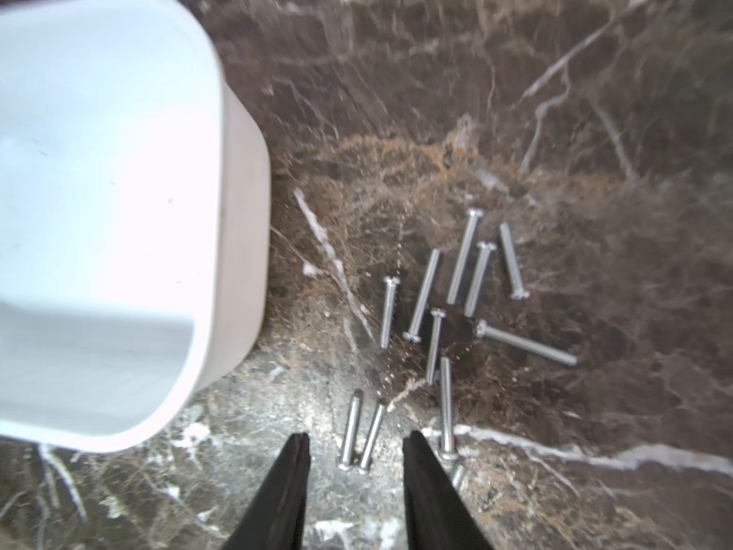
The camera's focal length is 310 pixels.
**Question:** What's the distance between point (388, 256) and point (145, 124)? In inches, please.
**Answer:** 7

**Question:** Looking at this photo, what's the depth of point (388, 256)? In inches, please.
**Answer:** 6

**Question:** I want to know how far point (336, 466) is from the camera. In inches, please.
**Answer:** 6

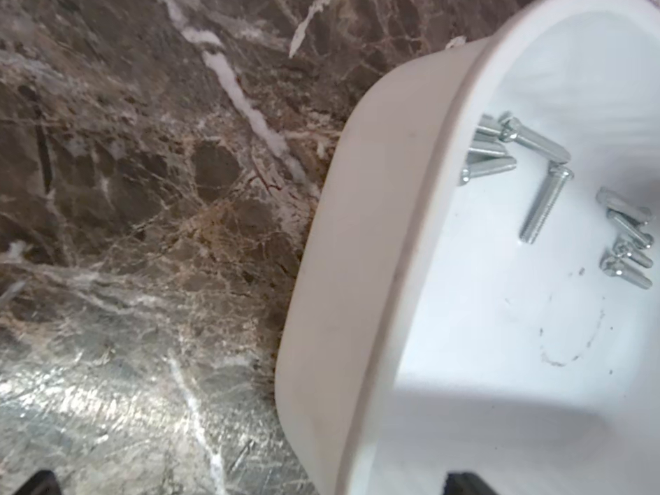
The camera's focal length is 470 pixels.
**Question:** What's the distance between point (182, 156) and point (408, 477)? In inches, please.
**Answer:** 6

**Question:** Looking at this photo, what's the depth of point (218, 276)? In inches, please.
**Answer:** 6

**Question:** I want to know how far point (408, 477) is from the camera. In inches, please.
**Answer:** 8

